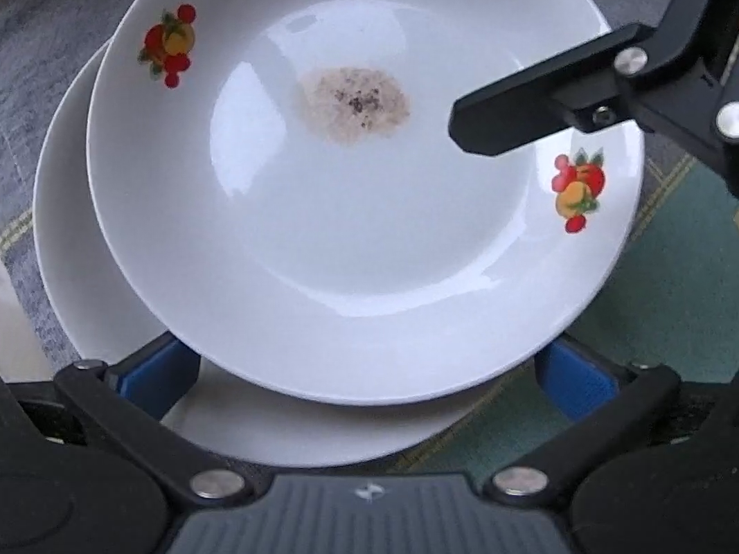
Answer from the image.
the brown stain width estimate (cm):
4
